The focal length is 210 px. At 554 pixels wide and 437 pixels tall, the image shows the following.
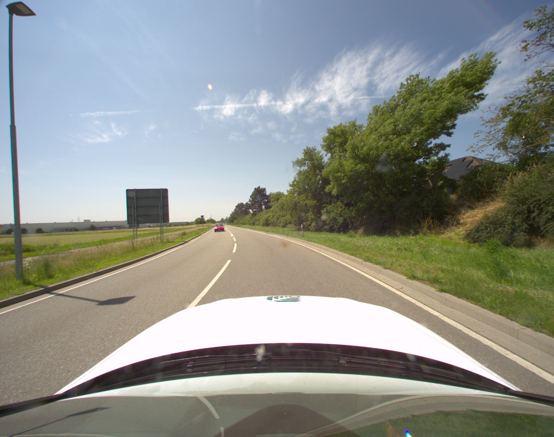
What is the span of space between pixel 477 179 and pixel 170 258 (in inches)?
674

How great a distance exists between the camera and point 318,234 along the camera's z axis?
18.1 meters

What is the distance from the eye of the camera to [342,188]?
51.6ft

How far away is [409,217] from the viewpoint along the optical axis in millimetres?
12789

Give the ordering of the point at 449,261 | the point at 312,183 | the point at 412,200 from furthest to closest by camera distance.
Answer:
the point at 312,183
the point at 412,200
the point at 449,261

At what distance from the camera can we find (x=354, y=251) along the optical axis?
826 centimetres

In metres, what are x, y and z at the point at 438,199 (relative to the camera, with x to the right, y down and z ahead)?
(8.99, -0.98, 11.79)

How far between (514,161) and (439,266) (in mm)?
14262

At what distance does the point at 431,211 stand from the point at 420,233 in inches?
56.9

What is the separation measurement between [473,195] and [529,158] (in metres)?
5.51

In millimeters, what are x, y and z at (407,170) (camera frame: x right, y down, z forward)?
(7955, -2918, 12997)

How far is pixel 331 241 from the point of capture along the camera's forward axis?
11567 millimetres

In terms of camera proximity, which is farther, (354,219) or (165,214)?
(354,219)

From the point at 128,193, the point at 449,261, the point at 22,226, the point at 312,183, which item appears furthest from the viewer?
the point at 312,183

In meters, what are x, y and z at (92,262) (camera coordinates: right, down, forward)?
(-7.94, 1.91, 8.75)

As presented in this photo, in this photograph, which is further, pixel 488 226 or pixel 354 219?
pixel 354 219

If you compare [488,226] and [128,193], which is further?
[128,193]

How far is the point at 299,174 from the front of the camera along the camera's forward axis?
80.7ft

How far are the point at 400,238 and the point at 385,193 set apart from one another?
13.0 feet

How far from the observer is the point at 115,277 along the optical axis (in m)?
6.60

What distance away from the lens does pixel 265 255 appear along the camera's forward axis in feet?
30.1

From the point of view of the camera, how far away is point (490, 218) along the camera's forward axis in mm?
8257

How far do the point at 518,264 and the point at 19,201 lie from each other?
44.2 feet
